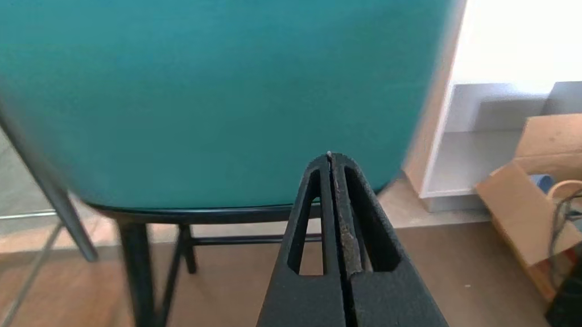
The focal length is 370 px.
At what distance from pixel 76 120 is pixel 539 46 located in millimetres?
934

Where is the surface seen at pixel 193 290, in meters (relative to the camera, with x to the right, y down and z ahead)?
(-0.239, 0.313, 0.894)

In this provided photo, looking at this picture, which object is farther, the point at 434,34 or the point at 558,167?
the point at 558,167

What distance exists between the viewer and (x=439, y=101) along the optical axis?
0.860 metres

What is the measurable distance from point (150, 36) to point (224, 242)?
83.0 cm

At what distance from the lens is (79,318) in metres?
0.839

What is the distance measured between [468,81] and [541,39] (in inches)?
7.26

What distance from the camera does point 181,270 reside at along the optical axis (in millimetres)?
939

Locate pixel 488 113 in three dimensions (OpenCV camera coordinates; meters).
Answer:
(0.680, -0.170, 1.233)

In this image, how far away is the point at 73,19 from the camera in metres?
0.210

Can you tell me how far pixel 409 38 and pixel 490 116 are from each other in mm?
1175

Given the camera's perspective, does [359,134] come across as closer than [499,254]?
Yes

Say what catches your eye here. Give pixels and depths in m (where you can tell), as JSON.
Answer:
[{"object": "open cardboard box", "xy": [554, 198]}, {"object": "teal stool", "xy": [207, 79], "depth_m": 0.237}]

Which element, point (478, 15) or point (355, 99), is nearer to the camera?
point (355, 99)

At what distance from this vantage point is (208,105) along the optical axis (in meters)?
0.250

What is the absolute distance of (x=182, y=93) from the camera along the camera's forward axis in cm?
24.3

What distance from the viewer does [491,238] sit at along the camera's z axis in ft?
3.286

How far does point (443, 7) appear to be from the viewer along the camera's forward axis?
9.31 inches
